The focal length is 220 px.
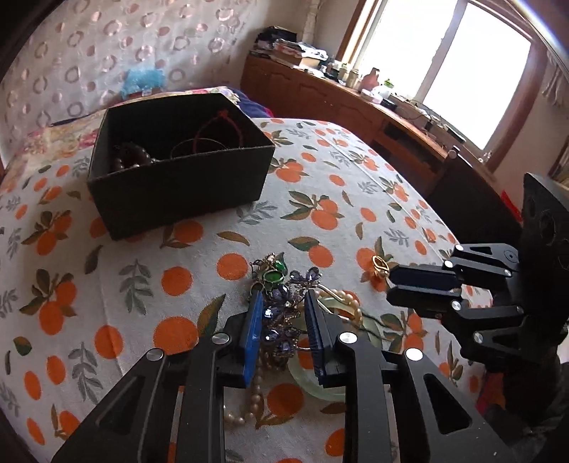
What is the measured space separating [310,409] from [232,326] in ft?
0.238

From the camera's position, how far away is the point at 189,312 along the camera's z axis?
116mm

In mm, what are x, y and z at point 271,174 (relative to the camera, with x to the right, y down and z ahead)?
(-13, -69, 216)

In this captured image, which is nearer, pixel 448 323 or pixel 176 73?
pixel 448 323

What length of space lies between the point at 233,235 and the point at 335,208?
10.9 cm

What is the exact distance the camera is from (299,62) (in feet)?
4.041

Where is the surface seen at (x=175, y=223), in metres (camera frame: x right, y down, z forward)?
(-0.081, -0.014, 0.149)

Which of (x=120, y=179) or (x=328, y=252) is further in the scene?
(x=328, y=252)

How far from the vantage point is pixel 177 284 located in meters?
0.124

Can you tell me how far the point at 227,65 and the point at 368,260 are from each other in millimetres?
2174

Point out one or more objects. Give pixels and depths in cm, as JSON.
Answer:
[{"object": "box", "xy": [177, 192], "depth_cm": 12.7}]

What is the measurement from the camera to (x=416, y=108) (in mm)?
1085

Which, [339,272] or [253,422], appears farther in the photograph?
[339,272]

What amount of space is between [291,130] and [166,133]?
0.185 meters

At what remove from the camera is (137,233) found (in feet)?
0.435

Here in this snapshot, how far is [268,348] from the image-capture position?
11.2 centimetres

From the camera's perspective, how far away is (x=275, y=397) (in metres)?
0.101

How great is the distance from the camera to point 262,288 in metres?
0.135
